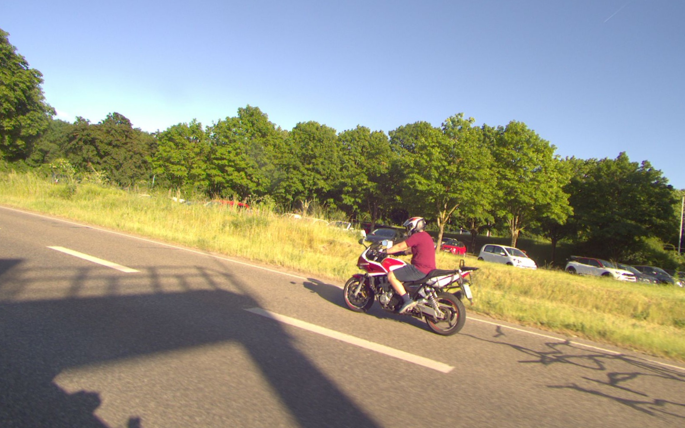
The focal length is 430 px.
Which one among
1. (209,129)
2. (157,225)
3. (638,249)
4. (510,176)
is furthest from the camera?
(209,129)

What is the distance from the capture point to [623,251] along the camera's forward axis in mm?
42248

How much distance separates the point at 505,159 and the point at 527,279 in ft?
95.1

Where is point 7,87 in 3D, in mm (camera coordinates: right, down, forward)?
(-27101, -9853, 35723)

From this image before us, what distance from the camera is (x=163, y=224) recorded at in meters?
17.0

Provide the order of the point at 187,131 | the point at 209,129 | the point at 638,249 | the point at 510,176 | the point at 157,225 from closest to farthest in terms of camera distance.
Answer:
the point at 157,225
the point at 510,176
the point at 638,249
the point at 187,131
the point at 209,129

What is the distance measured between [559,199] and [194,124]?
4161cm

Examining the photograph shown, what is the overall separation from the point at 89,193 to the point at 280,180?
22490 millimetres

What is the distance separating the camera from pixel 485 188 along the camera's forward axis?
33.9 m

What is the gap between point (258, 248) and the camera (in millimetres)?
12776

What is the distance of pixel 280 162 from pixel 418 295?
4167 centimetres

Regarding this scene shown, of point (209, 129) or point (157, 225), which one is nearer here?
point (157, 225)

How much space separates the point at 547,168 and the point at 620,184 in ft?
36.2

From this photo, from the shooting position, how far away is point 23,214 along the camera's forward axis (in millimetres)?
17332

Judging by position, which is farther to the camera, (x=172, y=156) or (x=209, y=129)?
(x=209, y=129)

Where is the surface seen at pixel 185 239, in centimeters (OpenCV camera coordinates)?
(-519, 82, 1431)

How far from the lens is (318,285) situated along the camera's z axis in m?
9.45

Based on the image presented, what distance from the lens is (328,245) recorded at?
637 inches

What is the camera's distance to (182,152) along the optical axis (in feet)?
166

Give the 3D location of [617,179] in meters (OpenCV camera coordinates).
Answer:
(28.63, -3.42, 43.26)

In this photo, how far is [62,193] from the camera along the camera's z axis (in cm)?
2391

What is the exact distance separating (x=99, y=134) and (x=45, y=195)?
4551 cm

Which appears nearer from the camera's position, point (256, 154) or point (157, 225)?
point (157, 225)
